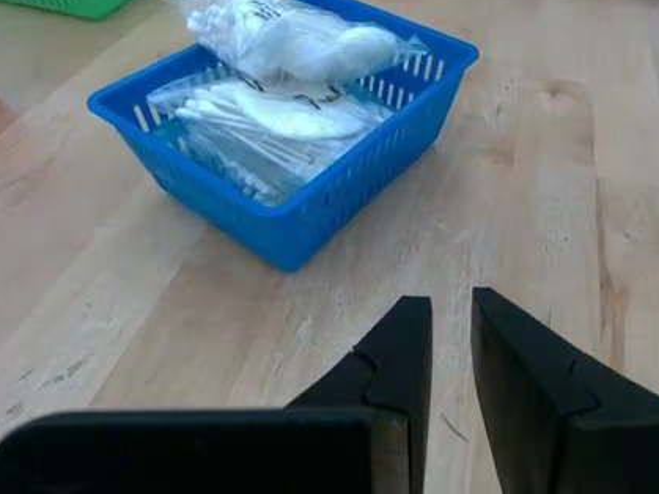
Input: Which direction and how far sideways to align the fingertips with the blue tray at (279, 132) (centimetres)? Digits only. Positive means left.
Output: 6.1
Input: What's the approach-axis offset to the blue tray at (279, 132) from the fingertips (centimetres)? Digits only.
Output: 11.4
